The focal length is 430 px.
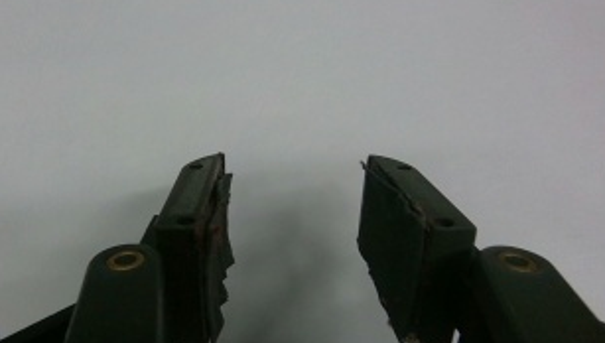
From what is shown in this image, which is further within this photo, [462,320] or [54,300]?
[54,300]

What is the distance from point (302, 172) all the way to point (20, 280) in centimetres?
10.3

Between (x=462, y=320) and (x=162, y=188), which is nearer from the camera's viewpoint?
(x=462, y=320)

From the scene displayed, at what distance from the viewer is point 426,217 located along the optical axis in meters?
0.079

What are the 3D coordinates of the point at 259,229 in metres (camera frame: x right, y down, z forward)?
(-0.016, 0.020, 0.150)

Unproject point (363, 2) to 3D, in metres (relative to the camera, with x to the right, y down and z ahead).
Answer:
(0.028, -0.078, 0.203)

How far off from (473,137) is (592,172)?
4.6 cm

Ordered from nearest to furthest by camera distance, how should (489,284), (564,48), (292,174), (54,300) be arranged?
(489,284), (54,300), (292,174), (564,48)

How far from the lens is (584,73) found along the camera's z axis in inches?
7.88

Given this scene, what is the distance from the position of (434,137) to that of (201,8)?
0.114 meters

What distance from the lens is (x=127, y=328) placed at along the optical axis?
5.5 cm

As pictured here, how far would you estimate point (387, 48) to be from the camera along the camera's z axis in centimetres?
19.3

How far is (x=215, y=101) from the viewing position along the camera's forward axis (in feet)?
0.551

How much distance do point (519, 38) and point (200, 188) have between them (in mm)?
178

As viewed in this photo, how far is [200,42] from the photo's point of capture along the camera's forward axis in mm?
179

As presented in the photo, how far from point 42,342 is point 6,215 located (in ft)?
0.317

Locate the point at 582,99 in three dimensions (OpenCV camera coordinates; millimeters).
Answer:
(117, -30, 194)

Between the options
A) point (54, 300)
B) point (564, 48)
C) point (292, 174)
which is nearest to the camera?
point (54, 300)

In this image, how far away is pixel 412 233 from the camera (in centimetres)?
8.1

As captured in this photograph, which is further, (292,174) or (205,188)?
(292,174)

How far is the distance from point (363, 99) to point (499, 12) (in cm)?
8.5

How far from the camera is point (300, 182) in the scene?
0.524 ft

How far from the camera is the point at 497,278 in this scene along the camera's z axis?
0.227 feet
